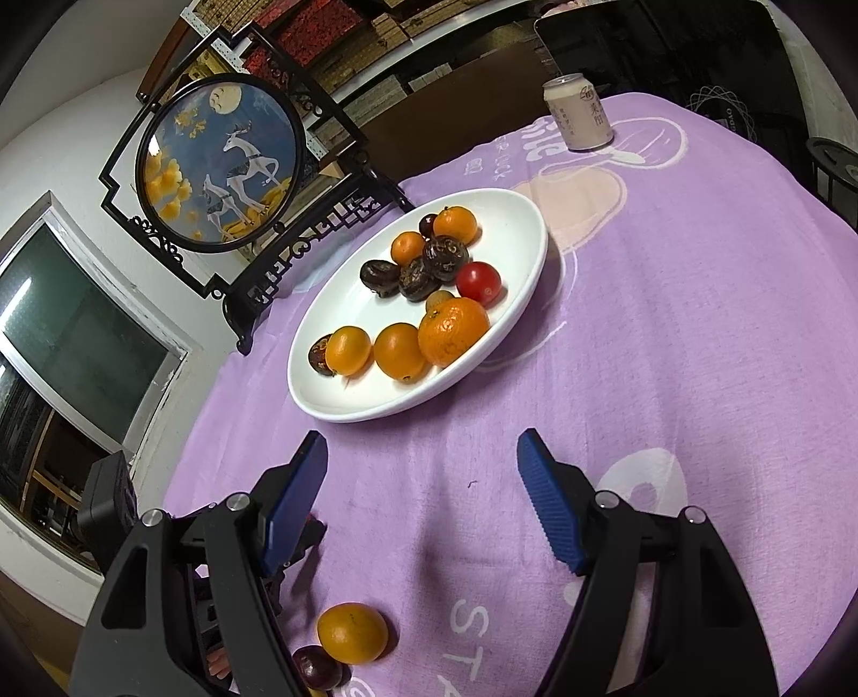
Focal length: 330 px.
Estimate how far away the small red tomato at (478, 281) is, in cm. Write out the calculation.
Physical span ≈ 3.1 cm
Edge pixels: (458, 273), (500, 290)
Span in pixels = √((500 − 458)² + (290 − 273)²) = 45 px
Distance = focal length × physical span / span in pixels = 330 × 3.1 / 45 = 22.7 cm
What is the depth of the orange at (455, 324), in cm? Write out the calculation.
Physical span ≈ 4.4 cm
Edge pixels: (422, 353), (479, 304)
Span in pixels = √((479 − 422)² + (353 − 304)²) = 75 px
Distance = focal length × physical span / span in pixels = 330 × 4.4 / 75 = 19.4 cm
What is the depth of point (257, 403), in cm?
36.6
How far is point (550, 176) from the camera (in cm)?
30.5
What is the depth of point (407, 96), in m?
0.887
